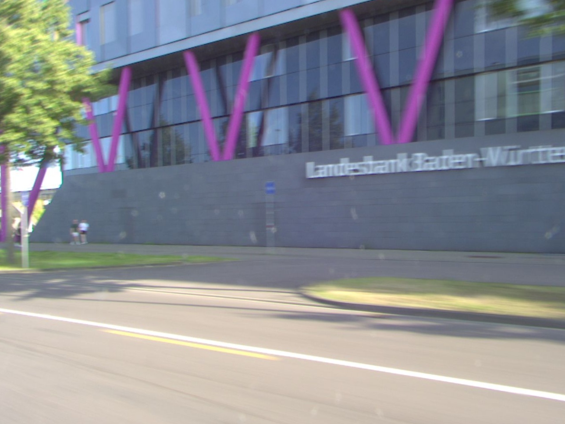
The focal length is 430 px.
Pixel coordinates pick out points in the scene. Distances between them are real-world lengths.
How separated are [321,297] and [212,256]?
11.5 metres

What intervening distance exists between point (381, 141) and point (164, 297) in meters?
14.3

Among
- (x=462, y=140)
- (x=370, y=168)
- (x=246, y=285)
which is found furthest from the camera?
(x=370, y=168)

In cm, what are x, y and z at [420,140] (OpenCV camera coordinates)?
(685, -341, 2104)

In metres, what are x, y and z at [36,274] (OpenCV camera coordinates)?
(-8.48, 2.10, 15.59)

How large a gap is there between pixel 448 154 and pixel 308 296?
12.7 metres

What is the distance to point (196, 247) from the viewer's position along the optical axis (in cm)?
2616

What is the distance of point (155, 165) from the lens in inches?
1263

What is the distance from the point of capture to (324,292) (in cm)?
927

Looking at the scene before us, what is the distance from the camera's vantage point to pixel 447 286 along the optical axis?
390 inches

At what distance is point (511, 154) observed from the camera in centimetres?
1758

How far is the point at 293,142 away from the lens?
25.2m

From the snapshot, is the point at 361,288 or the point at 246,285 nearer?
the point at 361,288

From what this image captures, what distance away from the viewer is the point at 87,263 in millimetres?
18377

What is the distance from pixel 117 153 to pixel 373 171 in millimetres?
19782

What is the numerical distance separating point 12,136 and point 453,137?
18.3m

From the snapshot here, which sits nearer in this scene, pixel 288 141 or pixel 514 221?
pixel 514 221

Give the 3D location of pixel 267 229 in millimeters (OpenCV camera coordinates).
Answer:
(-804, 953, 24344)

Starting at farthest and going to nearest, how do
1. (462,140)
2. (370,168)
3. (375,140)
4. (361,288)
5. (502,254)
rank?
(375,140) > (370,168) > (462,140) > (502,254) > (361,288)

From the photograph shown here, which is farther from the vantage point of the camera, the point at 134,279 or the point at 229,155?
the point at 229,155

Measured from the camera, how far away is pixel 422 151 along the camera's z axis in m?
19.6

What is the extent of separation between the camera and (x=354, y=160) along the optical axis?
21.5 metres

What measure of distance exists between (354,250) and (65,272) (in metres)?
12.2
